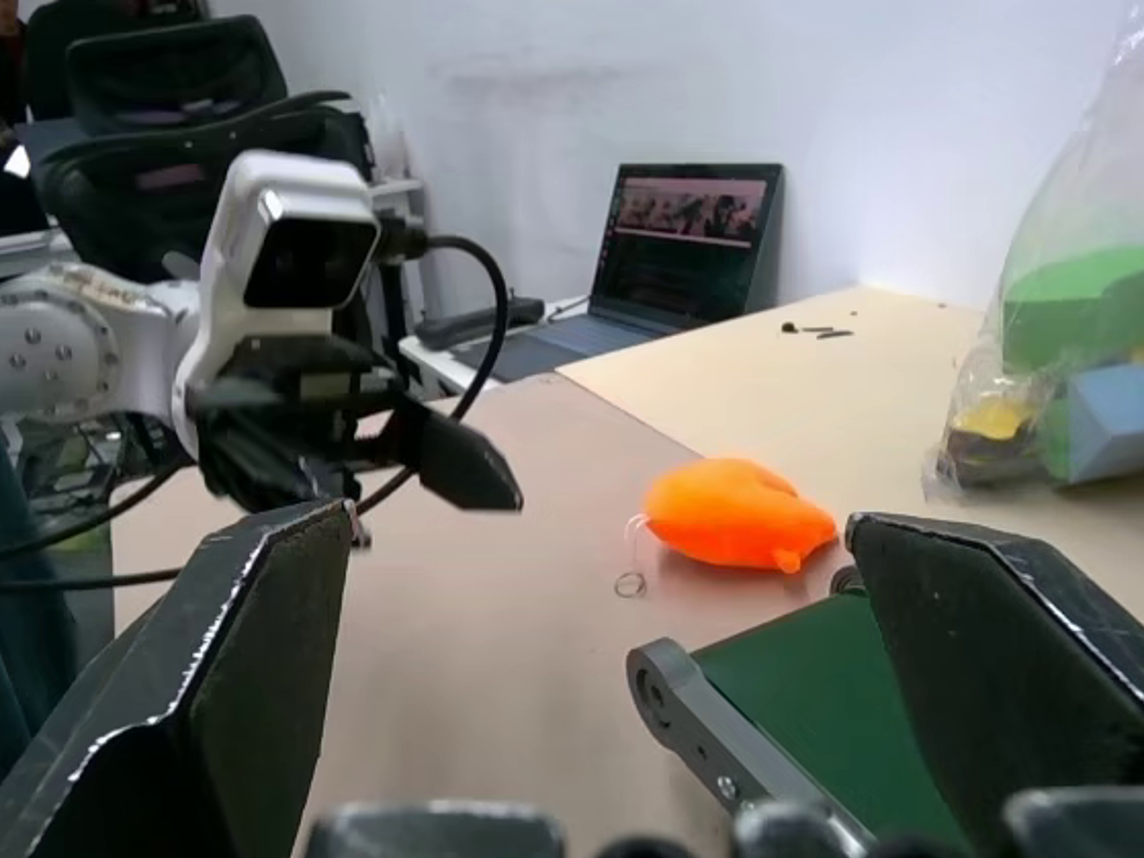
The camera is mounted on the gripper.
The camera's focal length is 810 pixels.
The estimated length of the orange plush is four inches.
